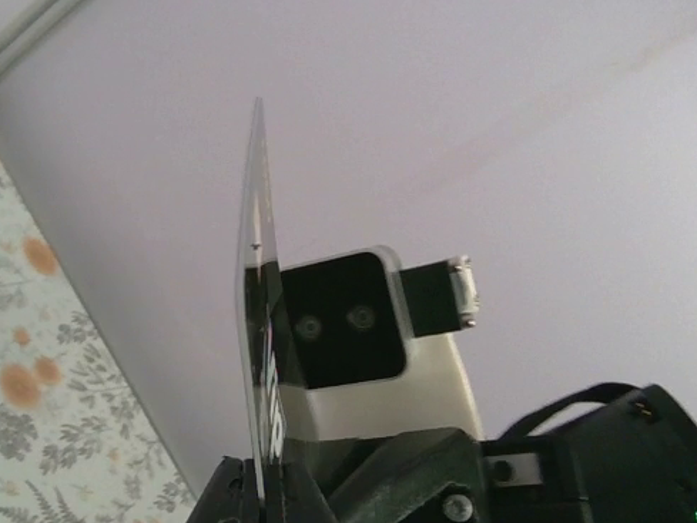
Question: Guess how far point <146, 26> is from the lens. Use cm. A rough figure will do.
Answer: Approximately 68 cm.

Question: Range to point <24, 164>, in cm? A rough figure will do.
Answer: Approximately 71 cm.

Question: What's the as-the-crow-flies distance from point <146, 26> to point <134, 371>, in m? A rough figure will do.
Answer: Approximately 0.39 m.

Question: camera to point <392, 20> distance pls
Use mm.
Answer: Approximately 643 mm.

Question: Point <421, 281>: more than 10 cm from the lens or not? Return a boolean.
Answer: True

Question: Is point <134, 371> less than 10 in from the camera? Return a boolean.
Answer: False

